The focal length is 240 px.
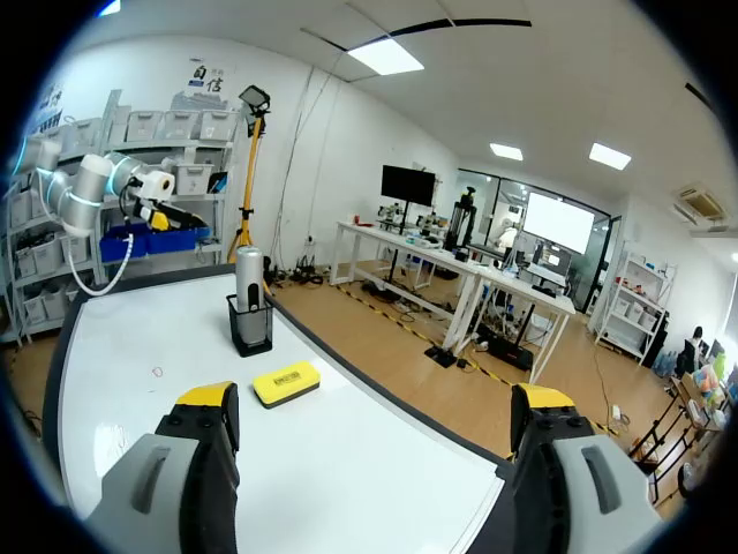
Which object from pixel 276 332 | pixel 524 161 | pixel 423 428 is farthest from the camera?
pixel 524 161

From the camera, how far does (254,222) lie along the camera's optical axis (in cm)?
235.2

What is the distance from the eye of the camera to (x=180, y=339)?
1.214ft

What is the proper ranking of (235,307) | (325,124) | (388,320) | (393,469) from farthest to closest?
1. (325,124)
2. (388,320)
3. (235,307)
4. (393,469)

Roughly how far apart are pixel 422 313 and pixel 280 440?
2.41m

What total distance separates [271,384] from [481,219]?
593.8 cm

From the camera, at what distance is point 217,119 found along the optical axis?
1161 millimetres

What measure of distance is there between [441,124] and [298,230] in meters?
3.00

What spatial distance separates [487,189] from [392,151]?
9.324 ft

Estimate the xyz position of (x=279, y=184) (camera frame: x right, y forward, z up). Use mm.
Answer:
(-1062, 2411, 1097)

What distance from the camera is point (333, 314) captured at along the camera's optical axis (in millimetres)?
2211

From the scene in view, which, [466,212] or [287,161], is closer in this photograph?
[287,161]

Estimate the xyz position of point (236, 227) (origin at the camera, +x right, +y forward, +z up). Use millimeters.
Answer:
(-1442, 2208, 571)

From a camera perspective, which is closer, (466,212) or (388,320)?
(388,320)

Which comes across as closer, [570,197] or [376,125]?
[376,125]

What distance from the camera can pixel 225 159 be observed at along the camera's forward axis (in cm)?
164.4

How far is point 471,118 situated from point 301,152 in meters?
2.52

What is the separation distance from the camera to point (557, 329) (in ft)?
8.51

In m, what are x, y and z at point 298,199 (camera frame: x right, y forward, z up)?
(-0.908, 2.660, 0.986)

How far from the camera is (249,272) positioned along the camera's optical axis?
36.7cm

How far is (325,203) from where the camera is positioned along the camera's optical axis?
3.00 m

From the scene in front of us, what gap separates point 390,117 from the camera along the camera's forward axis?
3193 mm

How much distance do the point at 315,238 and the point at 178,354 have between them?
285.5 centimetres
